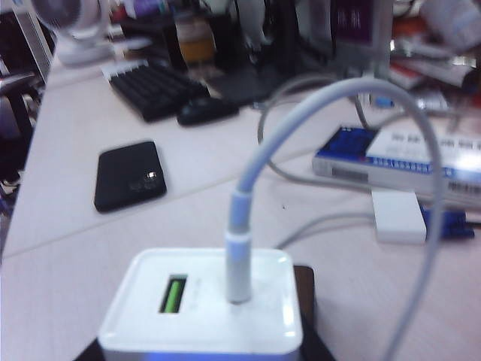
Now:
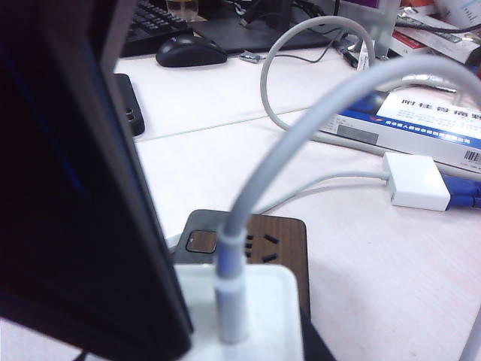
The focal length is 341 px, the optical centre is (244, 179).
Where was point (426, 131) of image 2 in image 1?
[410, 167]
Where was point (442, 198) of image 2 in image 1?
[419, 233]
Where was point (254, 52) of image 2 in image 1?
[263, 102]
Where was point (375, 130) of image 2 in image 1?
[364, 170]
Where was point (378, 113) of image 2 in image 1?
[367, 154]
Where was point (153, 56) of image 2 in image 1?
[175, 118]
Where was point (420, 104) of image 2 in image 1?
[408, 140]
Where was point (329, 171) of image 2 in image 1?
[323, 213]
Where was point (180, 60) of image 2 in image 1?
[197, 118]
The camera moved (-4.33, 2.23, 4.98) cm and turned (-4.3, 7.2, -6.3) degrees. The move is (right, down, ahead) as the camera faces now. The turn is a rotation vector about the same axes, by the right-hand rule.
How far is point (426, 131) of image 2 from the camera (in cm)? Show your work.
In image 1: (410, 167)
Lens distortion: small
Corrected for the turn = (410, 167) rotated by (4.3, -7.2, 6.3) degrees = (362, 158)
Parallax in x = 362 - 426 = -64 px
Pixels from centre = 362 - 244 = 118 px
Depth = (focal length * move right - pixels from centre * move ahead) / parallax = (341 * (-4.33) - 118 * 4.98) / (-64) = (-1476.53 - 587.64) / (-64) = -2064.17 / (-64) = 32.3 cm
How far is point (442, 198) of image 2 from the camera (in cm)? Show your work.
In image 1: (419, 233)
Lens distortion: small
Corrected for the turn = (419, 233) rotated by (4.3, -7.2, 6.3) degrees = (361, 220)
Parallax in x = 361 - 442 = -81 px
Pixels from centre = 361 - 244 = 117 px
Depth = (focal length * move right - pixels from centre * move ahead) / parallax = (341 * (-4.33) - 117 * 4.98) / (-81) = (-1476.53 - 582.66) / (-81) = -2059.19 / (-81) = 25.4 cm
